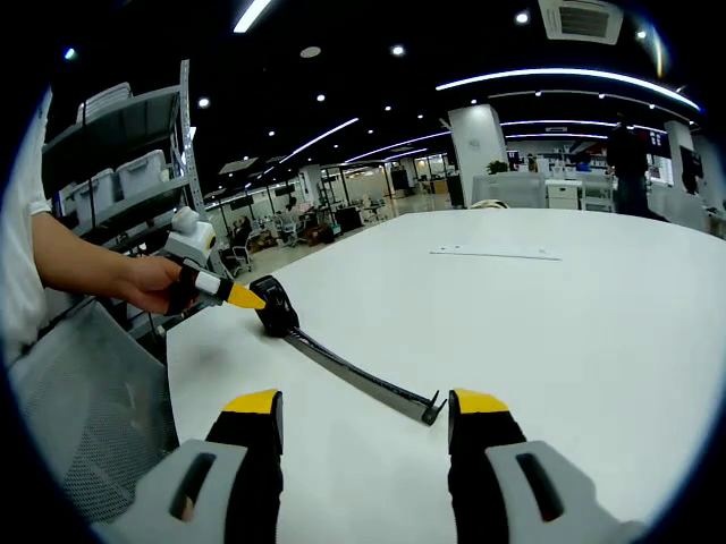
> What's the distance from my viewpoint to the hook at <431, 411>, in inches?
approximately 6.1 in
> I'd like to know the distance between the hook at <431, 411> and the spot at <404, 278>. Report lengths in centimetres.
approximately 30.7 cm
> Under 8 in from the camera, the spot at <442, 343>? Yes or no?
no
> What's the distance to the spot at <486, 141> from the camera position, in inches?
approximately 159.9 in
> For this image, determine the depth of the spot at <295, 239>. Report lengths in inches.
approximately 201.1 in
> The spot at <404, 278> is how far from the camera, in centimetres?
approximately 44.4 cm
